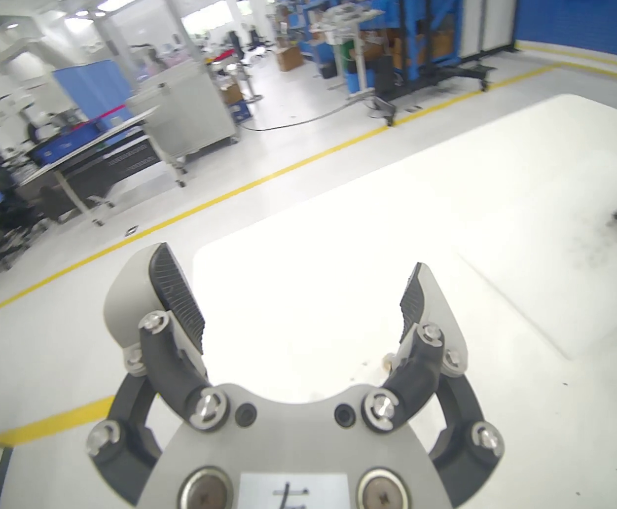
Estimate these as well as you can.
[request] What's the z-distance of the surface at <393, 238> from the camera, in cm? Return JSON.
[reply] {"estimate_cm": 39.0}
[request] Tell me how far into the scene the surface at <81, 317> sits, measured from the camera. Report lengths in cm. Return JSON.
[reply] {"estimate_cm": 157.1}
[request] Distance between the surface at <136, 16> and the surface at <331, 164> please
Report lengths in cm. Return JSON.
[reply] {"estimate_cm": 251.1}
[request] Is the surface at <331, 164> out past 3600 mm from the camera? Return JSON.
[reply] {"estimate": false}
